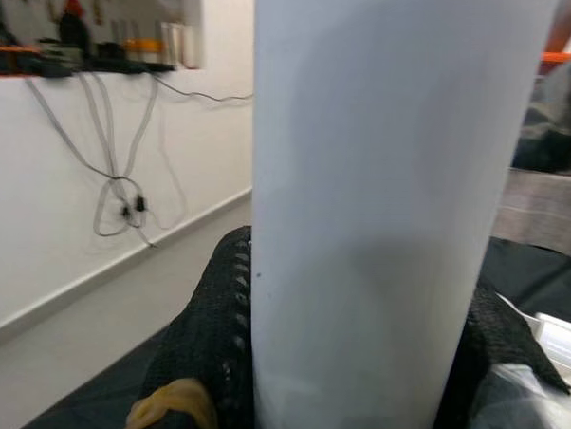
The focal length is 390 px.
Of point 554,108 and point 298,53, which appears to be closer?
point 298,53

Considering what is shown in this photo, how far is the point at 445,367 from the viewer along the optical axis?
0.201ft

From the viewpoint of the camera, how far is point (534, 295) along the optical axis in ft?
1.553

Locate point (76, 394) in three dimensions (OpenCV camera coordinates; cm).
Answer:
(-16.7, 14.4, 31.3)

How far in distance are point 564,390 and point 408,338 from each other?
2.6 centimetres

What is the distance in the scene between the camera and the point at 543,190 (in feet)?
3.051

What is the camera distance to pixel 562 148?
36.55 inches

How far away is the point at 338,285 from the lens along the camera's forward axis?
0.200 ft

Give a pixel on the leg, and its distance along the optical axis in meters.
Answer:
[384,220], 0.057 meters

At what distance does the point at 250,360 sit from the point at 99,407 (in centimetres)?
30.7

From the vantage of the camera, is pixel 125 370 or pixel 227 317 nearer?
pixel 227 317

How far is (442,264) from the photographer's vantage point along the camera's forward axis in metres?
0.060

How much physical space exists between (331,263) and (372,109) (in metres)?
0.024

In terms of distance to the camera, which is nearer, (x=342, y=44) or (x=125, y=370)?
(x=342, y=44)

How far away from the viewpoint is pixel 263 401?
6.1 cm

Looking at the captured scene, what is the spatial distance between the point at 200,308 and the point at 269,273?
1.3cm

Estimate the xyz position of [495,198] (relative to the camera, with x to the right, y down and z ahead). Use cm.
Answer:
(3.4, -0.3, 6.1)

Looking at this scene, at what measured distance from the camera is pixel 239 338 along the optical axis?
0.199 feet
